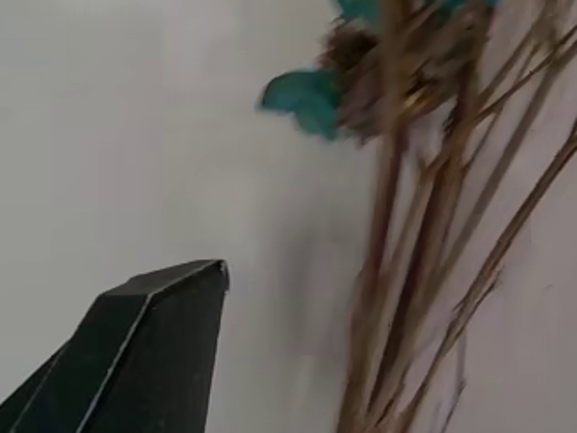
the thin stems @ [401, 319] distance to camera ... 0.136 m.
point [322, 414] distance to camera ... 0.134 m.
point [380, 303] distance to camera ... 0.136 m.
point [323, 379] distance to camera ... 0.136 m.
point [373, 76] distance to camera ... 0.127 m.
